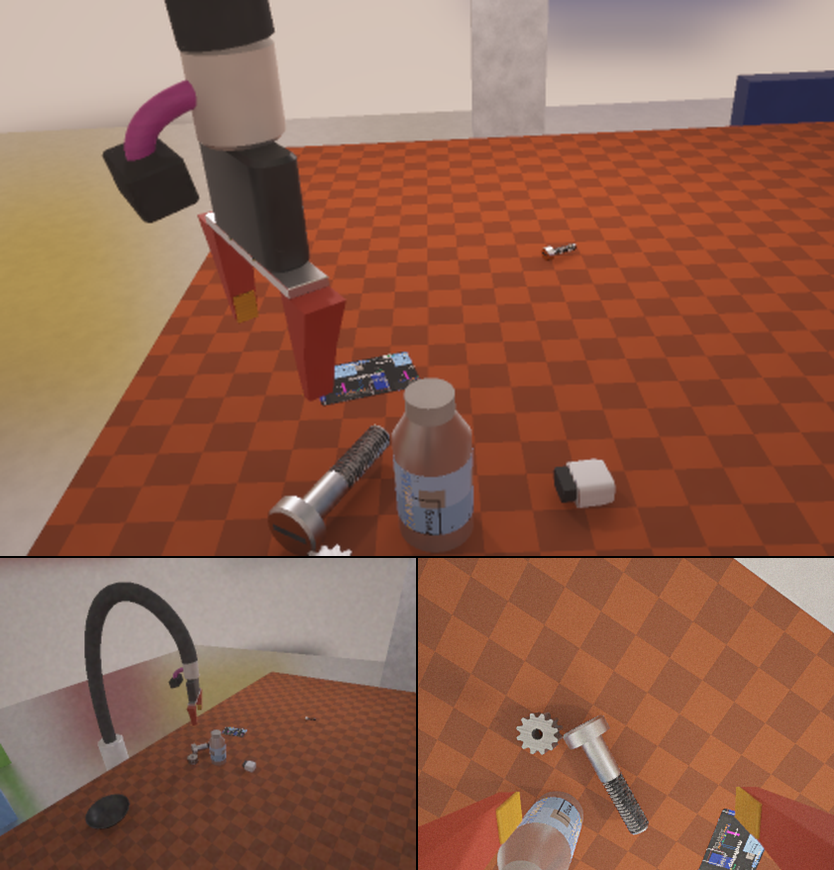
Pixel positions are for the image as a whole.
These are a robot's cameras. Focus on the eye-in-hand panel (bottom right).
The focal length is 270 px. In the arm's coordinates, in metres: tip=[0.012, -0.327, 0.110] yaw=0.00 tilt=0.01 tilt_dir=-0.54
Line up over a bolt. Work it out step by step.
Bolt: at (608, 771)
Where the gripper would land: (624, 747)
Error right in the image ≈ -0.013 m
Error up in the image ≈ -0.013 m
Image right, in the arm's axes = (cos(yaw), sin(yaw)) = (cos(0.00), sin(0.00)) = (1.000, 0.000)
Image up, in the arm's axes = (-sin(yaw), cos(yaw)) = (0.000, 1.000)
Move = error right * image right + error up * image up = -0.013 * (1.000, 0.000) + (-0.013) * (0.000, 1.000) = (-0.013, -0.013) m
Goal = tip + move = (0.012, -0.327) + (-0.013, -0.013) = (-0.001, -0.340) m
Distance to move = sqrt((-0.013)^2 + (-0.013)^2) = 0.018 m
Already lined up (within 0.02 m)? 0.018 < 0.02, so yes
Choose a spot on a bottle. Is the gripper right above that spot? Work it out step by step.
Bottle: at (539, 848)
Where the gripper would land: (624, 747)
Error right in the image ≈ -0.056 m
Error up in the image ≈ -0.047 m
Image right, in the arm's axes = (cos(yaw), sin(yaw)) = (cos(0.00), sin(0.00)) = (1.000, 0.000)
Image up, in the arm's axes = (-sin(yaw), cos(yaw)) = (0.000, 1.000)
Move = error right * image right + error up * image up = -0.056 * (1.000, 0.000) + (-0.047) * (0.000, 1.000) = (-0.056, -0.047) m
Goal = tip + move = (0.012, -0.327) + (-0.056, -0.047) = (-0.044, -0.374) m
Distance to move = sqrt((-0.056)^2 + (-0.047)^2) = 0.073 m
Lined up (within 0.02 m)? 0.073 >= 0.02, so no
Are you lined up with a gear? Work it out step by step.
Gear: at (535, 735)
Where the gripper would land: (624, 747)
Error right in the image ≈ -0.076 m
Error up in the image ≈ 0.015 m
Image right, in the arm's axes = (cos(yaw), sin(yaw)) = (cos(0.00), sin(0.00)) = (1.000, 0.000)
Image up, in the arm's axes = (-sin(yaw), cos(yaw)) = (0.000, 1.000)
Move = error right * image right + error up * image up = -0.076 * (1.000, 0.000) + 0.015 * (0.000, 1.000) = (-0.076, 0.015) m
Goal = tip + move = (0.012, -0.327) + (-0.076, 0.015) = (-0.064, -0.312) m
Distance to move = sqrt((-0.076)^2 + 0.015^2) = 0.077 m
Lined up (within 0.02 m)? 0.077 >= 0.02, so no
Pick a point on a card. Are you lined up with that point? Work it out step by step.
Card: at (729, 857)
Where the gripper would land: (624, 747)
Error right in the image ≈ 0.101 m
Error up in the image ≈ -0.112 m
Image right, in the arm's axes = (cos(yaw), sin(yaw)) = (cos(0.00), sin(0.00)) = (1.000, 0.000)
Image up, in the arm's axes = (-sin(yaw), cos(yaw)) = (0.000, 1.000)
Move = error right * image right + error up * image up = 0.101 * (1.000, 0.000) + (-0.112) * (0.000, 1.000) = (0.101, -0.112) m
Goal = tip + move = (0.012, -0.327) + (0.101, -0.112) = (0.113, -0.439) m
Distance to move = sqrt(0.101^2 + (-0.112)^2) = 0.151 m
Lined up (within 0.02 m)? 0.151 >= 0.02, so no
